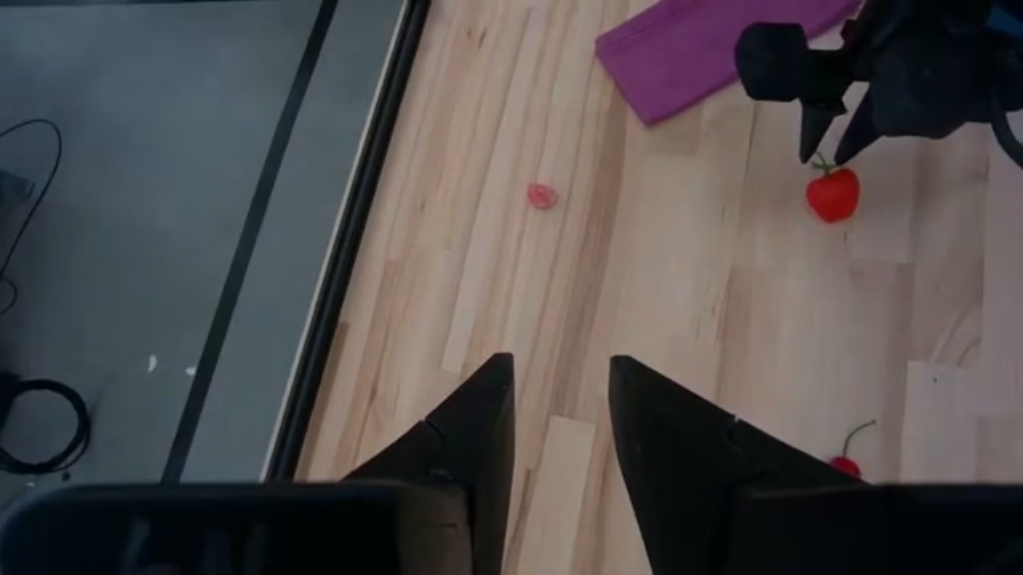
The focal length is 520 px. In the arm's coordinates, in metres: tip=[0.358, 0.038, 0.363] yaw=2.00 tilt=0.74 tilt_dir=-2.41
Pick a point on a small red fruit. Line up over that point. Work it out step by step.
Small red fruit: pixel (833, 190)
Where the gripper would land: (642, 456)
Error right in the image ≈ 0.176 m
Error up in the image ≈ 0.205 m
Image right, in the arm's axes = (cos(yaw), sin(yaw)) = (cos(2.00), sin(2.00)) = (-0.416, 0.909)
Image up, in the arm's axes = (-sin(yaw), cos(yaw)) = (-0.909, -0.416)
Move = error right × image right + error up × image up = 0.176 × (-0.416, 0.909) + 0.205 × (-0.909, -0.416) = (-0.260, 0.075) m
New position = tip + move = (0.358, 0.038) + (-0.260, 0.075) = (0.098, 0.113) m
Distance to move = √((-0.260)² + 0.075²) = 0.271 m
Already lined up (within 0.02 m)? 0.271 ≥ 0.02, so no
